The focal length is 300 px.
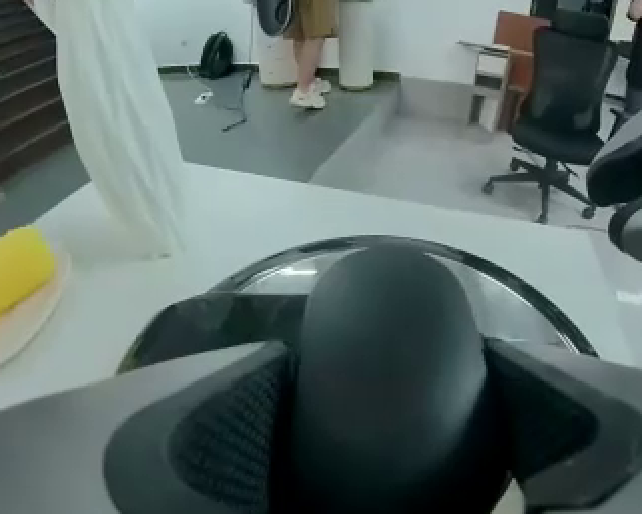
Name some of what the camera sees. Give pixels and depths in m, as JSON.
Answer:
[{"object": "black domed knob", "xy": [390, 366], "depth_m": 0.092}]

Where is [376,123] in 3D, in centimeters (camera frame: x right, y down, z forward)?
(36.0, -91.1, 191.3)

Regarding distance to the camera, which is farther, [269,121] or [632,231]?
[269,121]

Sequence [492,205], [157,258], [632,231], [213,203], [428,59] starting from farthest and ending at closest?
[428,59] → [492,205] → [213,203] → [157,258] → [632,231]

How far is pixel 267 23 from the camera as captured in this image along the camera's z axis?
1.60 meters

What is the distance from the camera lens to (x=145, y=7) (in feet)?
9.16

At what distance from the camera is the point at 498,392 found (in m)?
0.09

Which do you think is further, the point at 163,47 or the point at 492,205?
the point at 163,47

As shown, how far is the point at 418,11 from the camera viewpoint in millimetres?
1880

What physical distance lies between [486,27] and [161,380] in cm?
284.4

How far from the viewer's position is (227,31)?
266.8 centimetres

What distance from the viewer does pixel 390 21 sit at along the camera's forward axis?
2030 millimetres

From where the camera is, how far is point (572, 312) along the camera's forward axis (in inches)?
7.08

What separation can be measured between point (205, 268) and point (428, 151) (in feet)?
6.33

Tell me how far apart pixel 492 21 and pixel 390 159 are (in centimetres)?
155.3

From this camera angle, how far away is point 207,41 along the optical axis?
2.74m

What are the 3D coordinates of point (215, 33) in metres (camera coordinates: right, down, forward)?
(-1.260, -2.335, 2.730)

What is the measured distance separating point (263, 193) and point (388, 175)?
1503 mm
